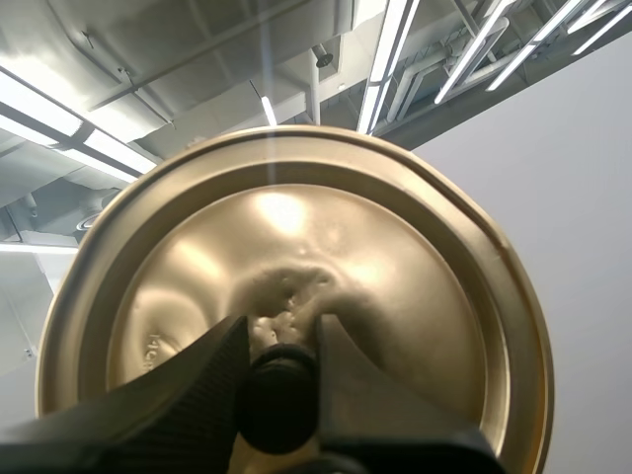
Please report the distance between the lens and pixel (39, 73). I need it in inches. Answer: 16.5
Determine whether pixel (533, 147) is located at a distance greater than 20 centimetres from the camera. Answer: Yes
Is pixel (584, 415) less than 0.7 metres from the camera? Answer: Yes
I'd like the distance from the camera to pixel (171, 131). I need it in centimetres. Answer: 54.8
